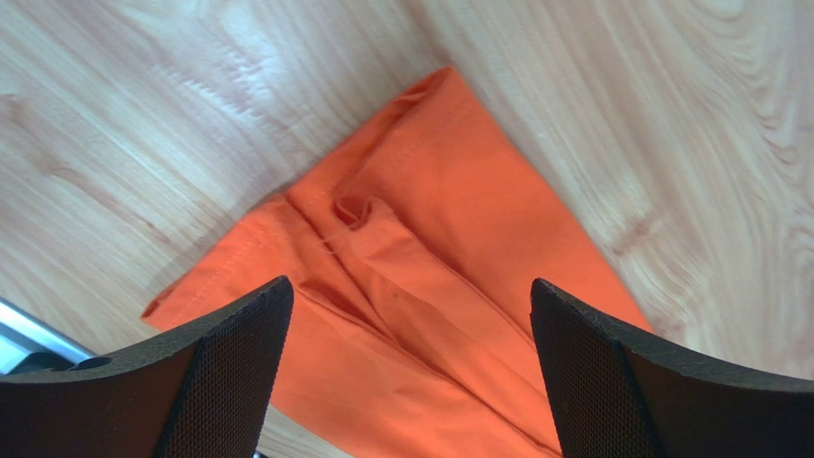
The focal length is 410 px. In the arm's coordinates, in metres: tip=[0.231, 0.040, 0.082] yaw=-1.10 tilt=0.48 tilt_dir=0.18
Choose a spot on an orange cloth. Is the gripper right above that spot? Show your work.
Orange cloth: pixel (414, 234)
Spot straight below the gripper: (394, 225)
Offset right in the picture ≈ 0.013 m
Offset up in the picture ≈ -0.014 m
Picture right, in the arm's axes = (cos(yaw), sin(yaw)) = (cos(-1.10), sin(-1.10)) = (0.454, -0.891)
Picture up, in the arm's axes = (-sin(yaw), cos(yaw)) = (0.891, 0.454)
Move = offset right × picture right + offset up × picture up = 0.013 × (0.454, -0.891) + (-0.014) × (0.891, 0.454) = (-0.007, -0.018) m
New position = tip + move = (0.231, 0.040) + (-0.007, -0.018) = (0.224, 0.022) m
Length of the move = √((-0.007)² + (-0.018)²) = 0.019 m
Lined up (within 0.02 m)? 0.019 < 0.02, so yes
